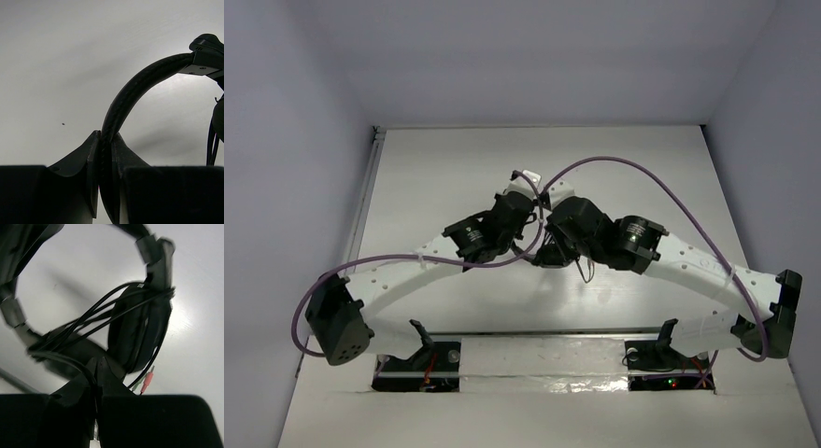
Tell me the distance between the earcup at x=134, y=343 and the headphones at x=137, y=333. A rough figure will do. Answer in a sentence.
I get 1 cm.
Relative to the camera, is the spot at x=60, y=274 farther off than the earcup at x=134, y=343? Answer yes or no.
Yes.
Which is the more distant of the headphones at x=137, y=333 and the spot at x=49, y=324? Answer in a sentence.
The farther one is the spot at x=49, y=324.
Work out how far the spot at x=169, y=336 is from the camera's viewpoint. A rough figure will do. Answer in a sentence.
Its depth is about 37 cm.
